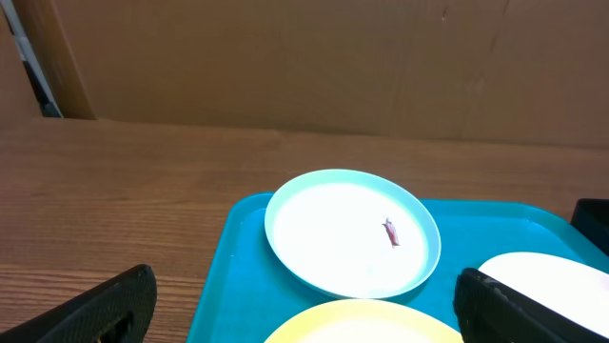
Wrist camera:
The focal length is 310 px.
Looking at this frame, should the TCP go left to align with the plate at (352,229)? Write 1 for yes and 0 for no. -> 0
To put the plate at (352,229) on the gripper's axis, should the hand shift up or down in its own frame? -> down
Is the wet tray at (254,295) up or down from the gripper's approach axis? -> down
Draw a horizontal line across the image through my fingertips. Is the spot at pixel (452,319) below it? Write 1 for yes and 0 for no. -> 1
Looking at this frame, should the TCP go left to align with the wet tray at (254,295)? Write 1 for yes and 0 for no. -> 1
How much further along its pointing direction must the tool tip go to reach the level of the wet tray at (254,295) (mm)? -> 131 millimetres
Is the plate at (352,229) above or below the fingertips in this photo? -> above
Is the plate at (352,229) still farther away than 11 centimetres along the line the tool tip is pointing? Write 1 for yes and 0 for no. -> 1
